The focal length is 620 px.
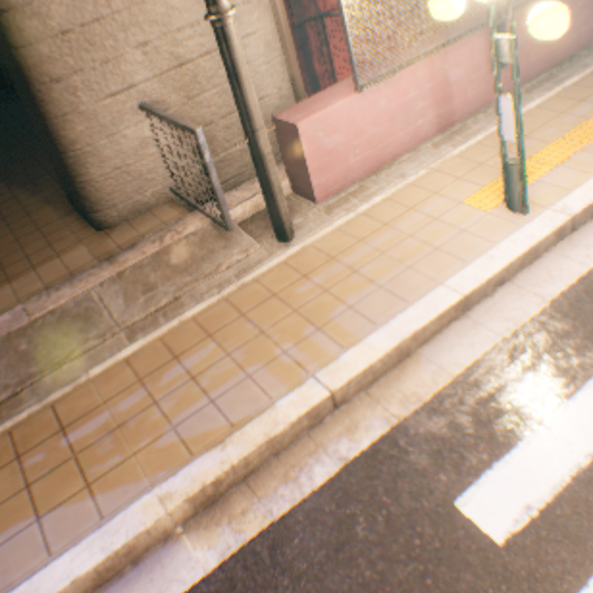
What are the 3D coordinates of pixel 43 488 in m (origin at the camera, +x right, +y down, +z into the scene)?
(-1.84, 1.34, 4.59)

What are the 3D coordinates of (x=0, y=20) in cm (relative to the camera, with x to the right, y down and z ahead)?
(-293, -273, 552)

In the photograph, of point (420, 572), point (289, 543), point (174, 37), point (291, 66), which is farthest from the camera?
point (291, 66)

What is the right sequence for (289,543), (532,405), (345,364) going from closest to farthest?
(289,543)
(532,405)
(345,364)

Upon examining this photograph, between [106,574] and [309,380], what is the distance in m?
1.83

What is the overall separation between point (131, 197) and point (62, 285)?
4.55 ft

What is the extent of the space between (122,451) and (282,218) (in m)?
2.62

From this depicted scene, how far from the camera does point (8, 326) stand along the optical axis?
5.85 meters

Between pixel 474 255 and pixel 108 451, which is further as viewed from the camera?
pixel 474 255

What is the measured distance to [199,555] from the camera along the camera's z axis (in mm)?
4179

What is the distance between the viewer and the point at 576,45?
26.6 feet

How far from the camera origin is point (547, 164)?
6324mm

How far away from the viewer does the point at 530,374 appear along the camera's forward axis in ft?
15.4

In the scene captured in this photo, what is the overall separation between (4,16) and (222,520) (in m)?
4.93

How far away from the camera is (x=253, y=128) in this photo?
5.46 meters

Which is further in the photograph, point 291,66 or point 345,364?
point 291,66

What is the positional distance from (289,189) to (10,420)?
367 cm

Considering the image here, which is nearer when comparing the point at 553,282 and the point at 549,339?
the point at 549,339

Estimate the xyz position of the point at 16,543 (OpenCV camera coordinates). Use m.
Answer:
(-1.88, 1.60, 4.29)

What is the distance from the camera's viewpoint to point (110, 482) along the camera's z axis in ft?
14.8

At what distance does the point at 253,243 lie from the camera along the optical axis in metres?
6.28

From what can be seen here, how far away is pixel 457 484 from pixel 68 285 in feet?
13.3

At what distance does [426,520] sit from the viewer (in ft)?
13.3
